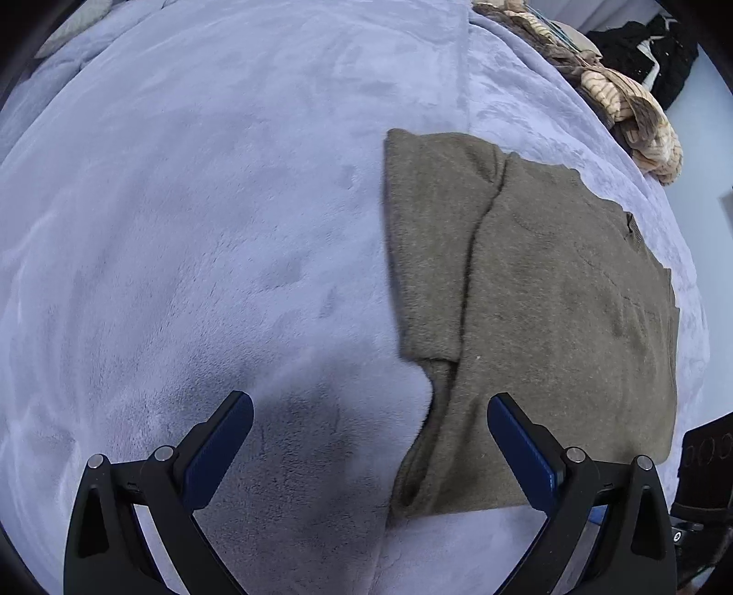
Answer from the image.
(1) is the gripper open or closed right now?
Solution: it's open, with the two fingers well apart.
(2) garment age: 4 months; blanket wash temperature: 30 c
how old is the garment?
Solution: 4 months
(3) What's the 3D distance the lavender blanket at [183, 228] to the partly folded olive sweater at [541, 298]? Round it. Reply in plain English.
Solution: roughly 0.22 m
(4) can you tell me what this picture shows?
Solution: a robot gripper is held over a bed-like surface with a purplish cover, where a piece of clothing lies partly folded.
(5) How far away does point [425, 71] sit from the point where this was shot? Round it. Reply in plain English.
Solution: That's 0.21 m.
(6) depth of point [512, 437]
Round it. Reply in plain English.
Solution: About 0.08 m from the camera.
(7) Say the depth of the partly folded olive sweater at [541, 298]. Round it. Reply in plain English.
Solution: 0.16 m.
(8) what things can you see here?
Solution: a folded brownish garment, a soft lavender blanket, some bunched-up fabric at the top right, and two gripper fingers.
